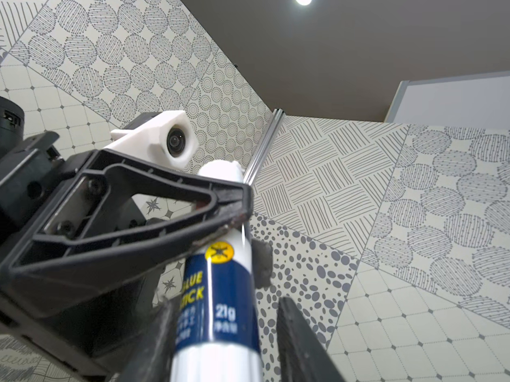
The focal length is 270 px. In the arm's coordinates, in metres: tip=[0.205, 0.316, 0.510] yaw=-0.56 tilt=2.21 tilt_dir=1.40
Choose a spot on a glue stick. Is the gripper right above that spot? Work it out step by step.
Glue stick: at (220, 299)
Spot straight below the gripper: (225, 313)
Offset right in the picture ≈ -0.005 m
Offset up in the picture ≈ -0.022 m (measured parallel to the ground, though from here the point appears above the landing spot)
Picture right, in the arm's axes = (cos(yaw), sin(yaw)) = (cos(-0.56), sin(-0.56)) = (0.847, -0.531)
Picture up, in the arm's axes = (-sin(yaw), cos(yaw)) = (0.531, 0.847)
Move = offset right · picture right + offset up · picture up = -0.005 · (0.847, -0.531) + (-0.022) · (0.531, 0.847) = (-0.016, -0.016) m
Target = tip + move = (0.205, 0.316) + (-0.016, -0.016) = (0.189, 0.300) m
Length of the move = √((-0.016)² + (-0.016)²) = 0.023 m
Lined up (within 0.02 m)? 0.023 ≥ 0.02, so no
